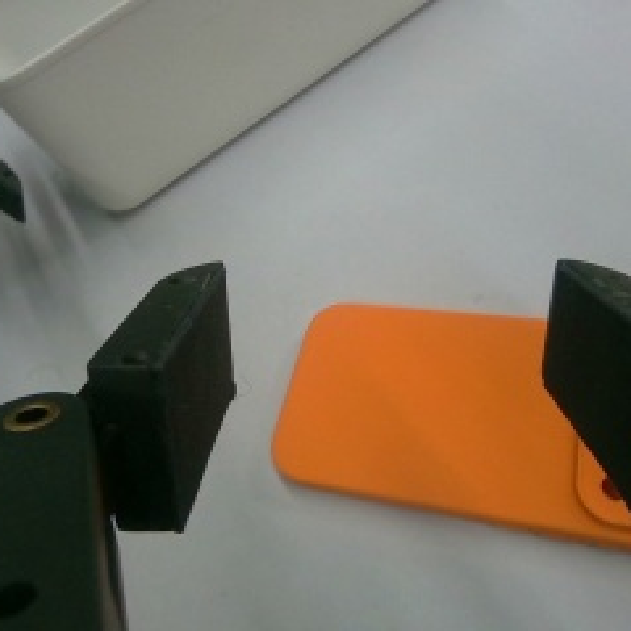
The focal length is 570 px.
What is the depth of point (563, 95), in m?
0.284
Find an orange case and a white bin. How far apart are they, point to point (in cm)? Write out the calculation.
Orange case: pixel (424, 427), depth: about 20.1 cm
White bin: pixel (135, 82), depth: about 26.8 cm
Offset across the image: about 19.6 cm
Depth offset = 26.8 - 20.1 = 6.7 cm
Distance = sqrt(offset across the image^2 + depth offset^2) = sqrt(19.6^2 + 6.7^2) = 20.7 cm
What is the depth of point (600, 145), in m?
0.261
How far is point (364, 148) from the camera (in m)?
0.301
